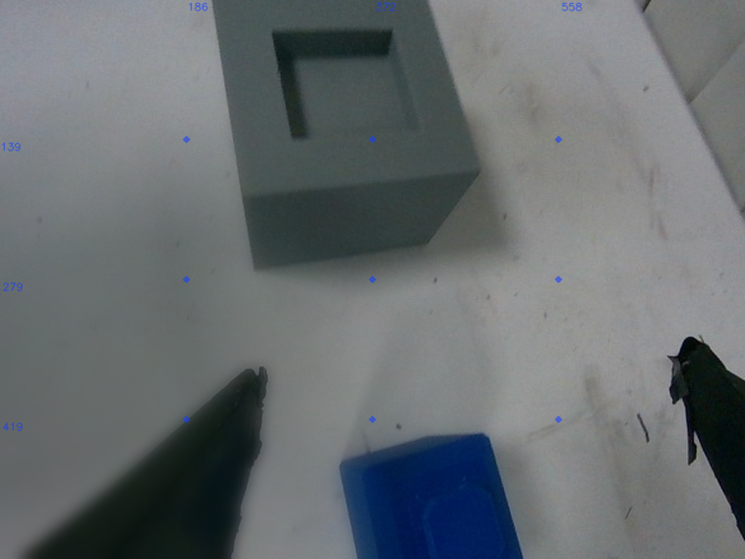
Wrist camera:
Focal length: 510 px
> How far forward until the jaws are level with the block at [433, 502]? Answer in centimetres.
about 1.7 centimetres
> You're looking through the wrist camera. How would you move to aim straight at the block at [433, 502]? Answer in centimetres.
left 0.1 centimetres and down 6.6 centimetres
